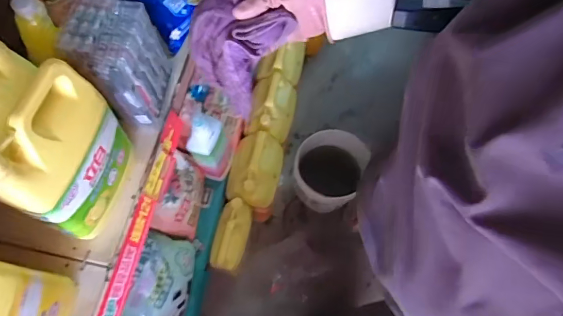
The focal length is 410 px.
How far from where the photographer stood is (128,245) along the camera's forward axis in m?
0.668

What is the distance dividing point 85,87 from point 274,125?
2.090ft

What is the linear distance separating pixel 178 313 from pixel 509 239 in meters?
0.848

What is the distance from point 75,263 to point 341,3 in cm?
55.3

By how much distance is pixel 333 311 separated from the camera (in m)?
1.090

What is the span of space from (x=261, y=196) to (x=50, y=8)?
62.3cm

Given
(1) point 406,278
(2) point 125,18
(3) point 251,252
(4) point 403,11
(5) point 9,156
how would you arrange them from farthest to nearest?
(3) point 251,252 > (2) point 125,18 > (5) point 9,156 > (4) point 403,11 > (1) point 406,278

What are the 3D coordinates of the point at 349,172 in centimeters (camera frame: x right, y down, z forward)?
(21.7, 4.5, 129.8)

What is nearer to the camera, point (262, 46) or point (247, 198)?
point (262, 46)

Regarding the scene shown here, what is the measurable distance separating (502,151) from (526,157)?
0.010m

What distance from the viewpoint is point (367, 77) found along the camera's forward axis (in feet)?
4.638

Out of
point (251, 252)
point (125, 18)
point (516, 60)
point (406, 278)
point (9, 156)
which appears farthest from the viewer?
point (251, 252)

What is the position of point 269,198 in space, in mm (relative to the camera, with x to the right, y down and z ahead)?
(-33, 110, 1081)

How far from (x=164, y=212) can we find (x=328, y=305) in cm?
51.6

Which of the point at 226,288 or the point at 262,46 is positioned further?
the point at 226,288

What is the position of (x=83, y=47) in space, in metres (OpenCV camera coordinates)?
(-0.287, -0.160, 0.581)

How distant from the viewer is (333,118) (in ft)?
4.850

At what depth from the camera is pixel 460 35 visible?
240 millimetres

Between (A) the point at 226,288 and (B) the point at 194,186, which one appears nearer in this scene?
(B) the point at 194,186

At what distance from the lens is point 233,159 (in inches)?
42.82

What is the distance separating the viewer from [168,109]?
75.1 cm

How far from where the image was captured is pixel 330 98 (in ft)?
4.722

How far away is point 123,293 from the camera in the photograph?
2.154 ft
